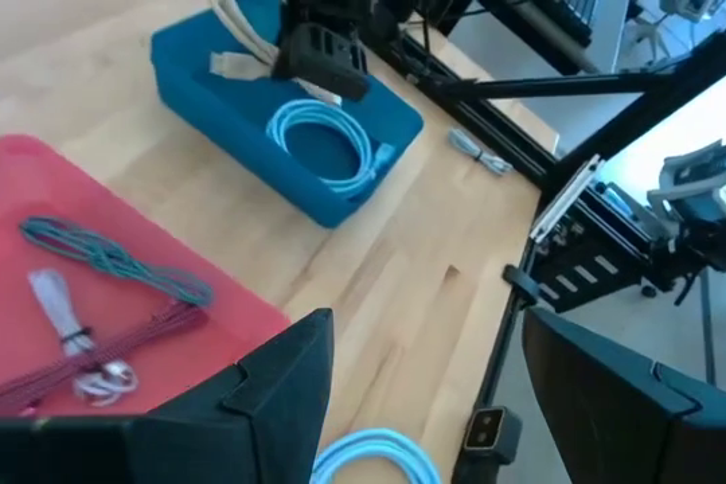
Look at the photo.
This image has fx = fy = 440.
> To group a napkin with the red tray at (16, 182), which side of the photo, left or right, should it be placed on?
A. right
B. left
B
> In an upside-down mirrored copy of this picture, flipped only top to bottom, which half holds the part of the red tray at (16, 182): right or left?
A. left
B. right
A
